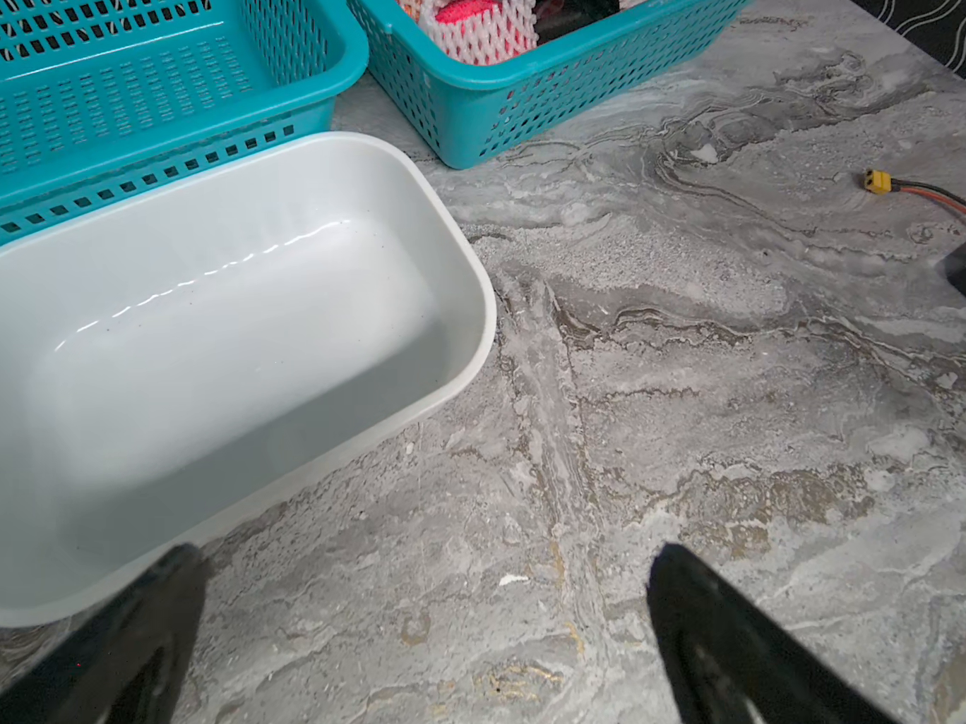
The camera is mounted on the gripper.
How big is the sideways gap from the hand to the white tub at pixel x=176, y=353, and which way?
Answer: left by 14.7cm
Estimate how much forward motion is left before the fingertips come level with the white tub.
Answer: 17.0cm
